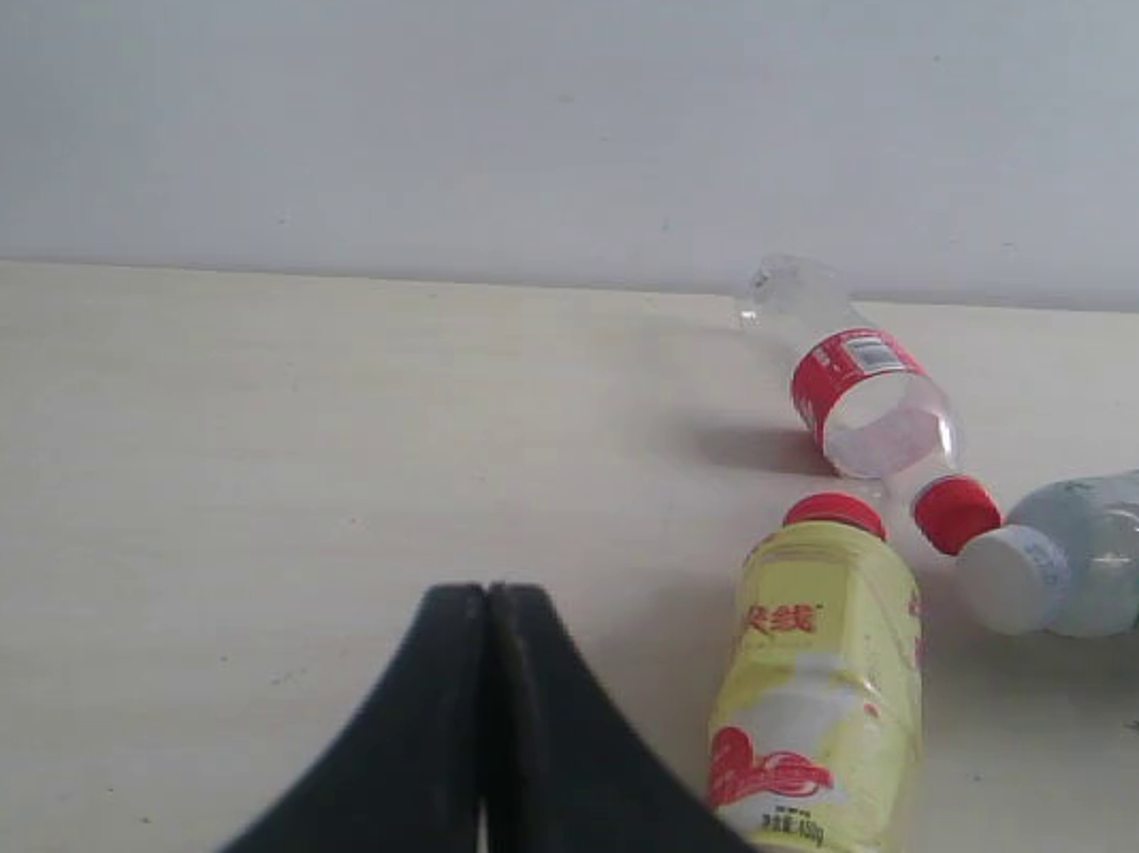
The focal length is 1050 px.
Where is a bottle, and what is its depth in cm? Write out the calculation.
Position in the image: (817, 702)
Edge pixels: (714, 719), (921, 716)
Apparent size = √((921 − 714)² + (719 − 716)²) = 207 px
True size ≈ 6.4 cm
Depth = focal length × true size / apparent size = 1050 × 6.4 / 207 = 32.5 cm
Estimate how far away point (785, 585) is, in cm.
36.3
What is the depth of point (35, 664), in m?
0.374
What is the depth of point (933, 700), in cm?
40.2
